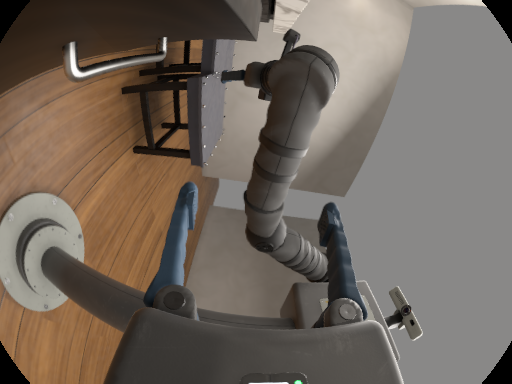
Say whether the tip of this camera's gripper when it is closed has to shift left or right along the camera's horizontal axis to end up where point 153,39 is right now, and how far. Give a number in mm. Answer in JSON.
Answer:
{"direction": "left", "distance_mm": 174}

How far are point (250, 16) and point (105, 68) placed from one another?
0.568ft

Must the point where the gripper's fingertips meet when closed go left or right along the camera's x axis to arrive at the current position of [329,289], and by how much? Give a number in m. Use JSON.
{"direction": "right", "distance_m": 0.042}

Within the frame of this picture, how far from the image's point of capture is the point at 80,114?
0.500m

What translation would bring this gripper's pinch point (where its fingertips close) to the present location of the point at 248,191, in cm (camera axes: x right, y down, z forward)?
(-1.8, -1.5, 14.7)

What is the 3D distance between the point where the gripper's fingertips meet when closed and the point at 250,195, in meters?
0.142

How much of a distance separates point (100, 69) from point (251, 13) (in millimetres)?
181

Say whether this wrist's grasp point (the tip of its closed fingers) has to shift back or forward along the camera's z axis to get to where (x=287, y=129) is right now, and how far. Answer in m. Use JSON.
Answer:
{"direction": "forward", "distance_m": 0.040}

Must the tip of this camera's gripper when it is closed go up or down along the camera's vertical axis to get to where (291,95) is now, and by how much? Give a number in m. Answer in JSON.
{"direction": "up", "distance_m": 0.129}

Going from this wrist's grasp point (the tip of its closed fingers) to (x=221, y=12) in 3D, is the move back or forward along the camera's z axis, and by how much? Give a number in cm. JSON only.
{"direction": "back", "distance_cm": 9.2}

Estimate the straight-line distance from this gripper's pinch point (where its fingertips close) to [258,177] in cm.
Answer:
11.4

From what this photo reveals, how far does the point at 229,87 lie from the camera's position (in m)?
2.040

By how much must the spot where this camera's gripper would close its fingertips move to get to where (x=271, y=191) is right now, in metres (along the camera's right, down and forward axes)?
(0.021, -0.015, 0.112)

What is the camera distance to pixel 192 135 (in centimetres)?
93.2

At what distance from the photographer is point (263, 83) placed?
25.9 centimetres

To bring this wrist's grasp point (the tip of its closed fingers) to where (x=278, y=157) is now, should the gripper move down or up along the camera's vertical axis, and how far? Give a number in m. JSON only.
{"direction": "up", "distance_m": 0.062}

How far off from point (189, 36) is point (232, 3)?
0.706ft

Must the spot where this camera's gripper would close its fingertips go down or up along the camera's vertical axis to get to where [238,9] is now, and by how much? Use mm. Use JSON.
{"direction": "up", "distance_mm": 158}

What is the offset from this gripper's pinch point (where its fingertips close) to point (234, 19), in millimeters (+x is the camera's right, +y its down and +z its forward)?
(-24, -168, -71)

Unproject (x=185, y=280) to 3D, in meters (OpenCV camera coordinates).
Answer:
(-1.198, 1.504, 2.615)
